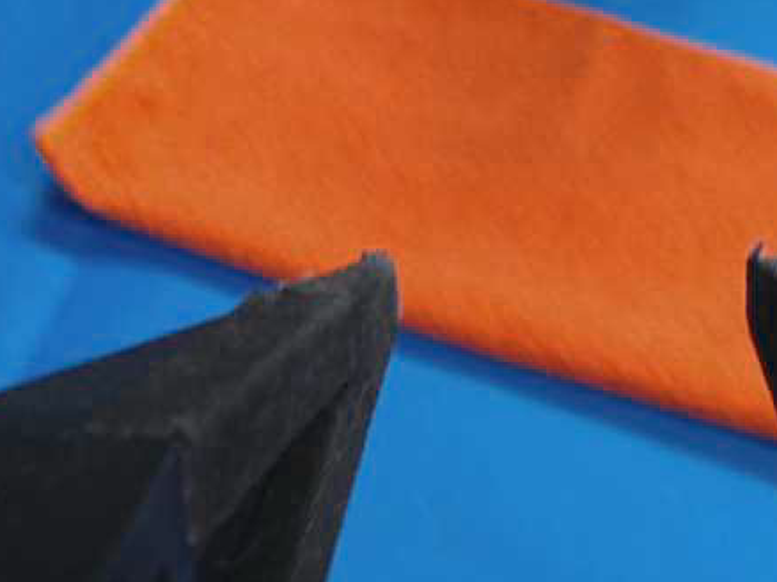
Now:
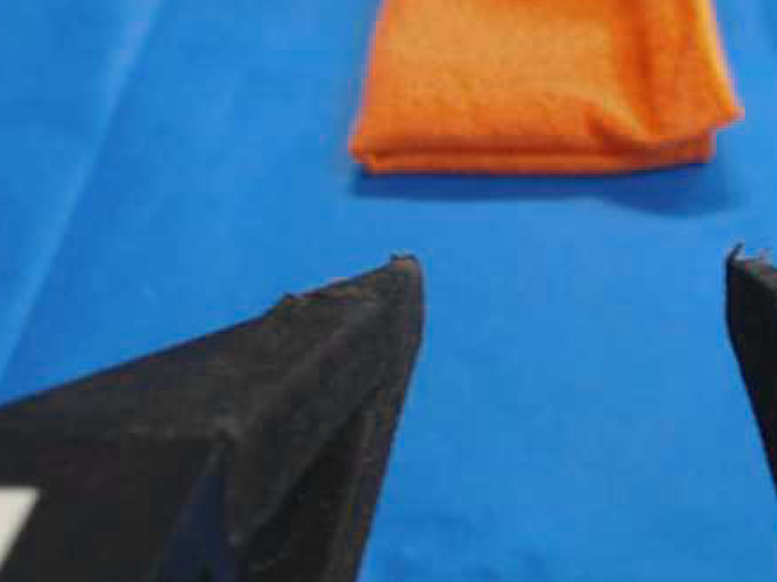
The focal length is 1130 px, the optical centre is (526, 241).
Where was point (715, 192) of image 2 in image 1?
out of view
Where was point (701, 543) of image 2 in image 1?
out of view
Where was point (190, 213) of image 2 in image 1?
hidden
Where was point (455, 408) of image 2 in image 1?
out of view
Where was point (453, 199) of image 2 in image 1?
[534, 418]
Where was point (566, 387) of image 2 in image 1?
out of view
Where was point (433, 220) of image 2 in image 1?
[505, 447]
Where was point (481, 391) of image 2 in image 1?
out of view
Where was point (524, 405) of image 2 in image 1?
out of view
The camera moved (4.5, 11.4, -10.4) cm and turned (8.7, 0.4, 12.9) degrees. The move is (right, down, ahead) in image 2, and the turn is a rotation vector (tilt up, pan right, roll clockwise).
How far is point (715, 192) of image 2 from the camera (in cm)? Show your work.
Same point in image 1: out of view, so can't triangulate
Depth by eye ≈ 42.1 cm
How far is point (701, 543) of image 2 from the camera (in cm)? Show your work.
Same point in image 1: out of view, so can't triangulate
Depth by eye ≈ 32.3 cm
